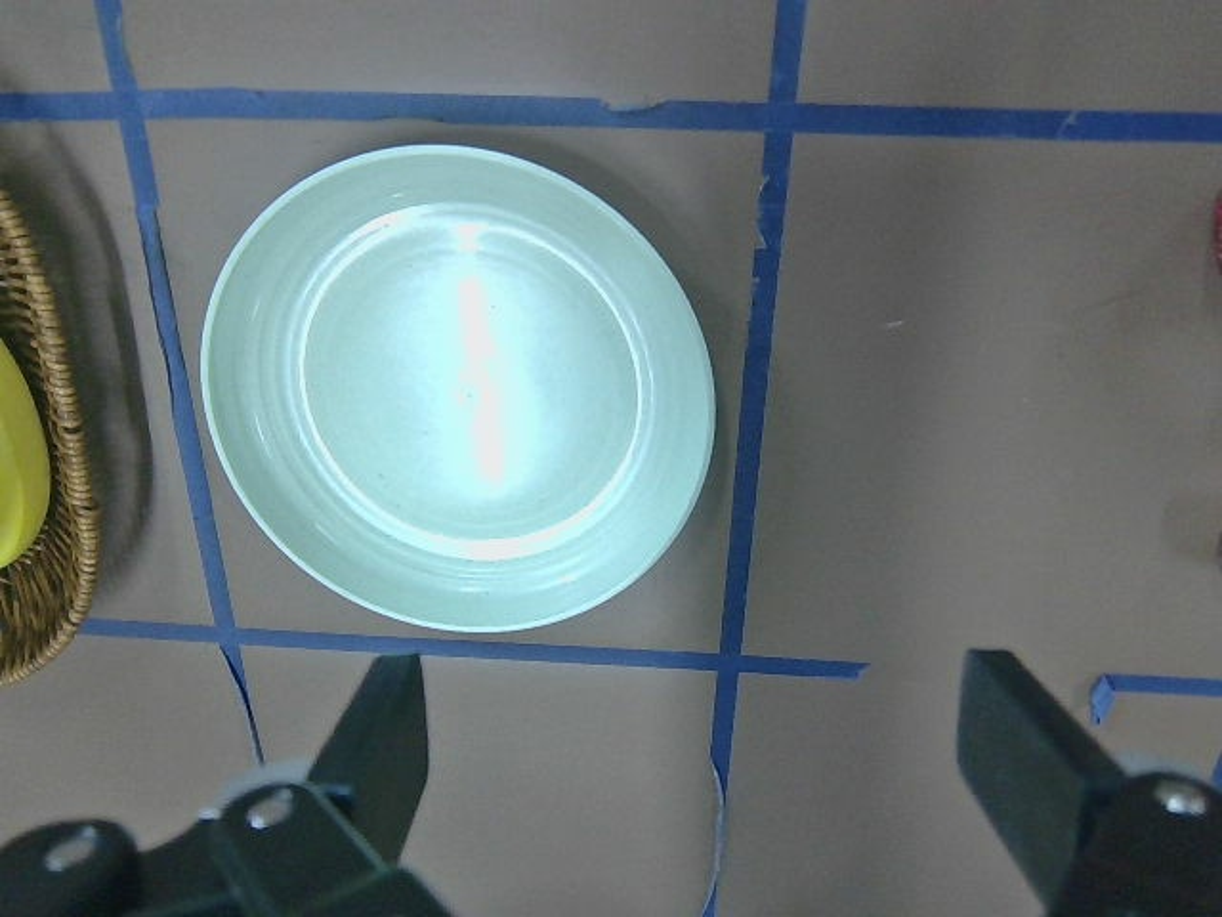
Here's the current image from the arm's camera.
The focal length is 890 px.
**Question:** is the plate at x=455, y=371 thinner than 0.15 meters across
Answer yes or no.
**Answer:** no

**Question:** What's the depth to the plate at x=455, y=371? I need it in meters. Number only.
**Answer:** 0.355

